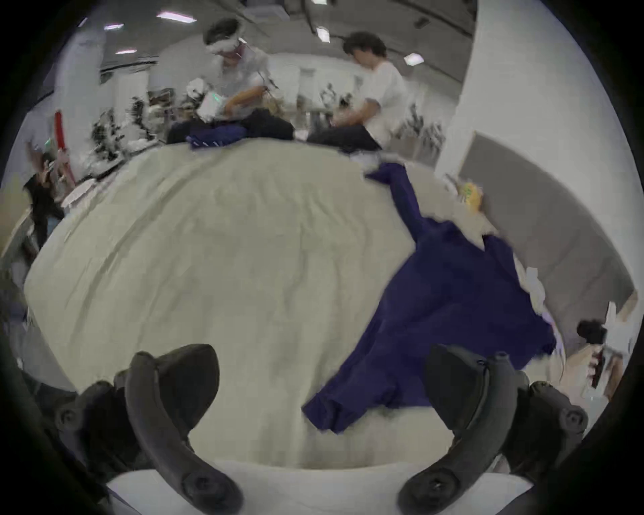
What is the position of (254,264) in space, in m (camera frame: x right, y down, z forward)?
(-0.118, 0.011, 0.319)

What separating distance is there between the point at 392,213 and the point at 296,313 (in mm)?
418

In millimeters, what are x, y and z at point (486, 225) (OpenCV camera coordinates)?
(813, -164, 708)

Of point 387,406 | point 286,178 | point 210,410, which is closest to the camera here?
point 210,410

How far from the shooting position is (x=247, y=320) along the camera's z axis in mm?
252

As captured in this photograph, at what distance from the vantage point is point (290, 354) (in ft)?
0.761

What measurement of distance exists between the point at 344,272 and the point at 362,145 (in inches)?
37.26

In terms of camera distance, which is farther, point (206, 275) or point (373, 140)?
point (373, 140)

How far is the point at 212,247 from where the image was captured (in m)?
0.326

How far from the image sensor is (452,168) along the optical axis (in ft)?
3.631

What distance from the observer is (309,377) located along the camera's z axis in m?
0.216

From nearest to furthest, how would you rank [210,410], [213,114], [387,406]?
[210,410] → [387,406] → [213,114]

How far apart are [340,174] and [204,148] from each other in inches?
25.97

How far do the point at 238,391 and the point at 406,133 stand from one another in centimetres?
786.4

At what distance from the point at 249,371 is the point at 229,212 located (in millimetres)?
341

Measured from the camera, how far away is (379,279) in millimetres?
347

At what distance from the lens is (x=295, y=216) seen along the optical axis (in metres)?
0.429

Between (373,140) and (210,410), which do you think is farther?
(373,140)

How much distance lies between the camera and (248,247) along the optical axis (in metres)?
0.342

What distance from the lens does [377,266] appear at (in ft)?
1.211

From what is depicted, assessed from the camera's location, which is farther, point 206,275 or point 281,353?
point 206,275

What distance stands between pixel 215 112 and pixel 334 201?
3.714ft

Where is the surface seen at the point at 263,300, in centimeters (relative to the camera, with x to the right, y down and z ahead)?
(-9.0, 6.5, 27.8)
